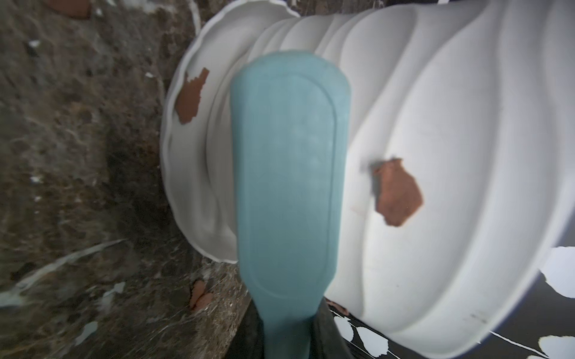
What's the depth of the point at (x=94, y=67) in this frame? ~9.6 cm
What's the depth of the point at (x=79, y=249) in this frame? ~11.0 cm
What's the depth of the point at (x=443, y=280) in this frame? ~7.1 cm
